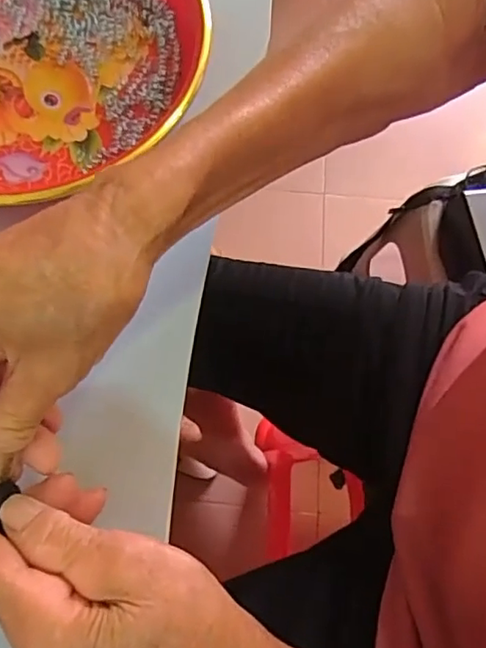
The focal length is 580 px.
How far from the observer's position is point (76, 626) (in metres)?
0.20

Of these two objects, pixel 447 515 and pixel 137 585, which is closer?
pixel 137 585

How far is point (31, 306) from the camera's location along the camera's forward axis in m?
0.18

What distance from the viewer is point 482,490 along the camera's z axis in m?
0.29

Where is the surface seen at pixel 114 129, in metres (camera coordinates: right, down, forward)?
(-0.076, -0.113, 0.332)

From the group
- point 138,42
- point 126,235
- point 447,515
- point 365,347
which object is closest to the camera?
point 126,235

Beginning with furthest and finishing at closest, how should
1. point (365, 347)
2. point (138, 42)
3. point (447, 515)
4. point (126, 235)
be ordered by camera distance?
point (365, 347) > point (138, 42) > point (447, 515) > point (126, 235)

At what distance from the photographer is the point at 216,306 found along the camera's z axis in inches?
19.74

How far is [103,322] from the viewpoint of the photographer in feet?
0.65

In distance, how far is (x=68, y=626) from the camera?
0.20 metres

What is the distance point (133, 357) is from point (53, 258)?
0.11 metres

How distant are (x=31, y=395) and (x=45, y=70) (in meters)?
0.23

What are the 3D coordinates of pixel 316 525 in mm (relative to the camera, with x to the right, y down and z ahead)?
(116, 334, 974)

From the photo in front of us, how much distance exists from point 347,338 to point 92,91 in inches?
11.02

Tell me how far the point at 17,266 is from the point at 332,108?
0.15m

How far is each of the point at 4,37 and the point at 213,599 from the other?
33.8cm

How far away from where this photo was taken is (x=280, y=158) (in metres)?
0.26

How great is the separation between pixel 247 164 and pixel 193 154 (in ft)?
0.11

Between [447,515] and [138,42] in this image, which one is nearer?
[447,515]

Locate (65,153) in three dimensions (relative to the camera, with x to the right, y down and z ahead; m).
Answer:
(-0.103, -0.099, 0.327)

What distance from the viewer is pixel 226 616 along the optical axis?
0.22 m

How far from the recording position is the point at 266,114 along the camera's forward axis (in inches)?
9.23
